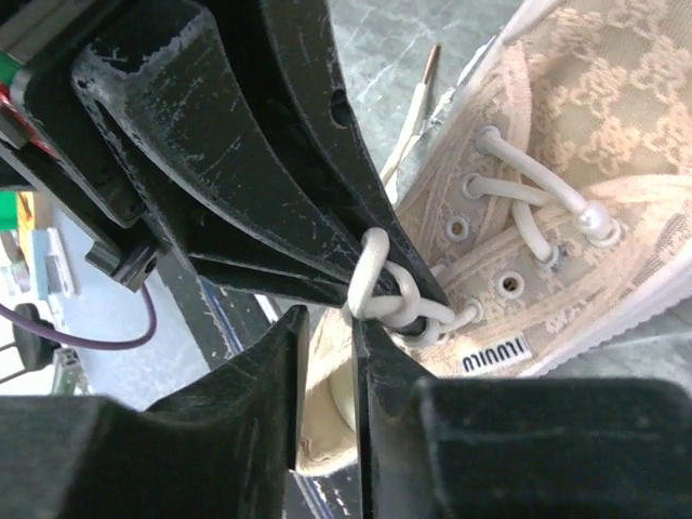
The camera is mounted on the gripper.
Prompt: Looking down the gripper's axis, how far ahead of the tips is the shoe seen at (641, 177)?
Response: 1.4 cm

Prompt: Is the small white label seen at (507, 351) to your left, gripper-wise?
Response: no

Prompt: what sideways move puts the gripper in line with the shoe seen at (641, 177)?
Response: 8.3 cm right

